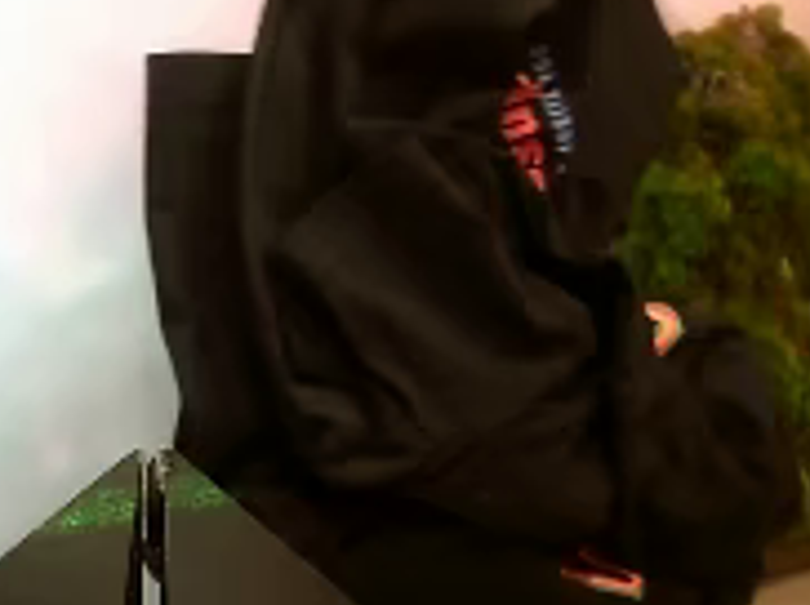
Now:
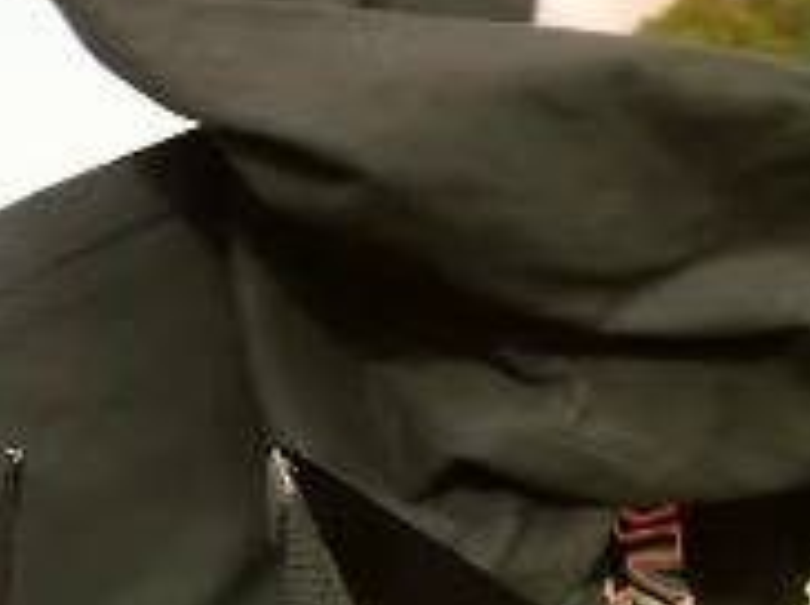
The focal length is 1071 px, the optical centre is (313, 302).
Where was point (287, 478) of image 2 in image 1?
on the gripper
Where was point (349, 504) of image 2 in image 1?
on the gripper
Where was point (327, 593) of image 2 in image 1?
on the gripper
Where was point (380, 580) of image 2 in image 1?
on the gripper
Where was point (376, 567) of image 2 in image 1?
on the gripper
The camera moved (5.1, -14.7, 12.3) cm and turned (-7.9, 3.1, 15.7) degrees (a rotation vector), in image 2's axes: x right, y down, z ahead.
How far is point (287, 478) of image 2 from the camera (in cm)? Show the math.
Match in image 1: it moves with the camera, so can't triangulate
Estimated depth ≈ 15.0 cm
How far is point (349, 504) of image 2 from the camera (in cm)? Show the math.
Match in image 1: it moves with the camera, so can't triangulate
Estimated depth ≈ 14.0 cm
